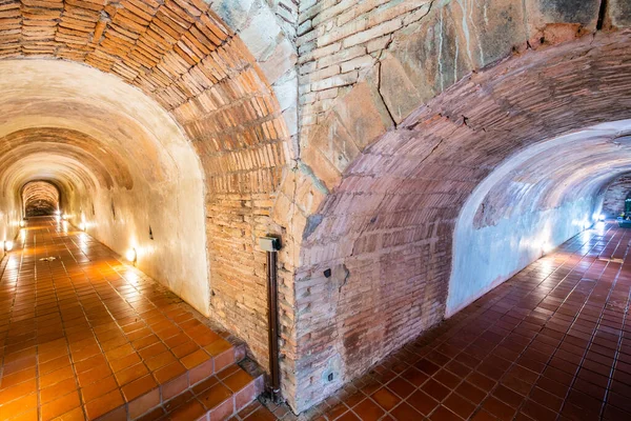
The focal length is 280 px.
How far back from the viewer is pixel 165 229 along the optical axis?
5527 millimetres

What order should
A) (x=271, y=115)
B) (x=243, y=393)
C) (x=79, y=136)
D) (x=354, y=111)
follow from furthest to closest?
(x=79, y=136), (x=243, y=393), (x=271, y=115), (x=354, y=111)

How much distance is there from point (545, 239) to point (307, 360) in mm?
11319

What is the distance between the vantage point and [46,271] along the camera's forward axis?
7.26m

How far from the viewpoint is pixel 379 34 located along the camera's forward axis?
2.05 m

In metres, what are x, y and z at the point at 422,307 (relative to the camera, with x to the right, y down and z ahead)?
(1.83, 1.67, 4.72)

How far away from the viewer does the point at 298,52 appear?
2633mm

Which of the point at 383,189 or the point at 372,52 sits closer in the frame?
the point at 372,52

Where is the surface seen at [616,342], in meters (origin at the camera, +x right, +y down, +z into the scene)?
(5.10, 2.23, 4.66)

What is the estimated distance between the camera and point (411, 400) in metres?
3.38

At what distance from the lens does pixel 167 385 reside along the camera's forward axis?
10.3 ft

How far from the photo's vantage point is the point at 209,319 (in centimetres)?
456

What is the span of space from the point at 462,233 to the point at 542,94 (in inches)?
144

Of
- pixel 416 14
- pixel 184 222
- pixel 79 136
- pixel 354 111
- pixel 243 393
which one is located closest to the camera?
pixel 416 14

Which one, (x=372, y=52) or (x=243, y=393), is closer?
(x=372, y=52)

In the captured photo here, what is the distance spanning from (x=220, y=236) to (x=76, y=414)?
7.54 feet

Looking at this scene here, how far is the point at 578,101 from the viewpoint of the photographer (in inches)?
93.2

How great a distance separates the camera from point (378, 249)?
3783 millimetres

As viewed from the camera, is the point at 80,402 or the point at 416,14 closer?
the point at 416,14

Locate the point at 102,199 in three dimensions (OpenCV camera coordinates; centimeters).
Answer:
(-767, -40, 994)

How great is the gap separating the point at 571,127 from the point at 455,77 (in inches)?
102

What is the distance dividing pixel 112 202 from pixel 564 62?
1083 centimetres

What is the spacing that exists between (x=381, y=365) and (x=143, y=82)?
16.1ft
